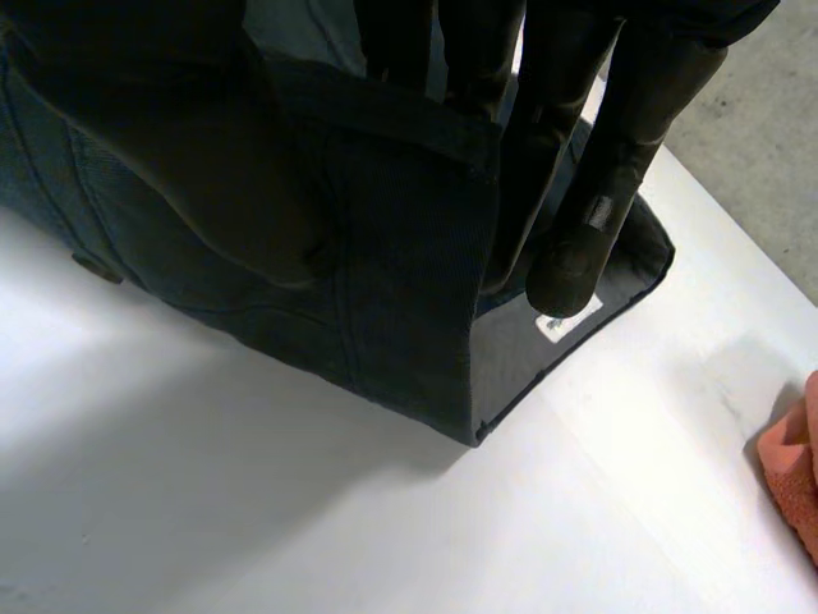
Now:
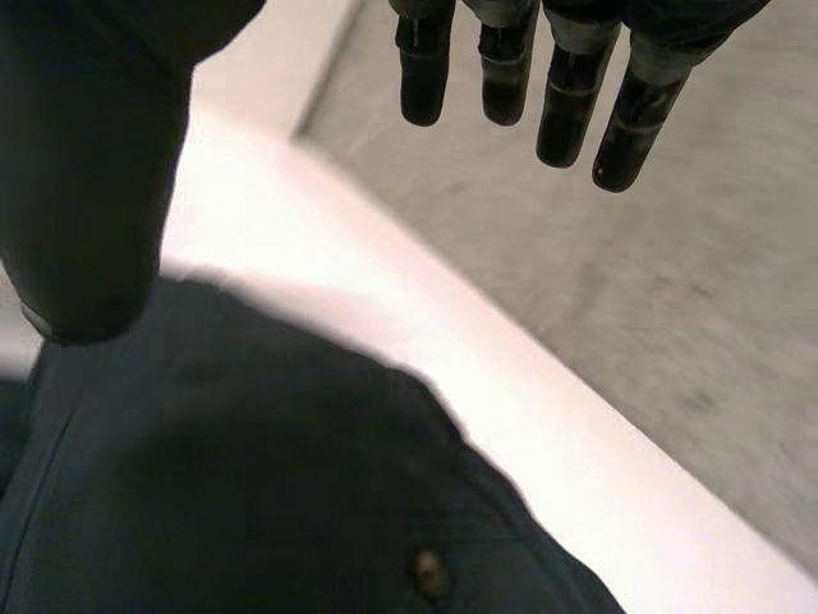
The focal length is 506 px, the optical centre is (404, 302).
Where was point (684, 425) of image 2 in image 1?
[694, 126]
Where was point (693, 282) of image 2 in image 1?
out of view
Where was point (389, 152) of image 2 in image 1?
out of view
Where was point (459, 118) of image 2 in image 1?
out of view
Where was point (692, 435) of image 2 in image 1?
[698, 135]
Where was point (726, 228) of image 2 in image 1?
out of view
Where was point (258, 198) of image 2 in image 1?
out of view
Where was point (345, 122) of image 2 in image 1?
out of view
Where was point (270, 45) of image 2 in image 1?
out of view
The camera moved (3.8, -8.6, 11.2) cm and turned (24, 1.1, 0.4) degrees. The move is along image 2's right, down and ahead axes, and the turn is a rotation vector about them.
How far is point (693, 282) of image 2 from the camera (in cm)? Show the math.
Match in image 1: out of view, so can't triangulate
Estimated depth ≈ 55.9 cm
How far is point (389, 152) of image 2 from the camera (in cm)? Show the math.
Match in image 1: out of view, so can't triangulate
Estimated depth ≈ 83.4 cm
